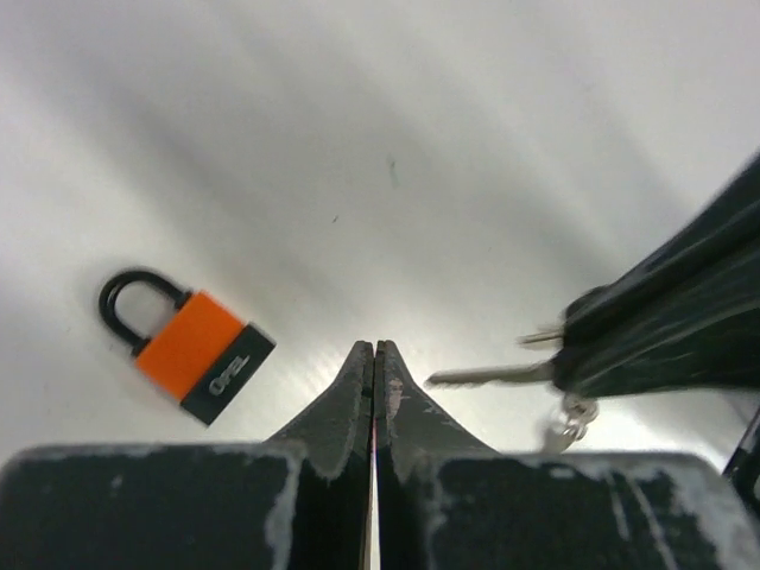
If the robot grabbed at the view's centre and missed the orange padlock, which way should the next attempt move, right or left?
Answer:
left
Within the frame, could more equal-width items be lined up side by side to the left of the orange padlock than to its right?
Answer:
no
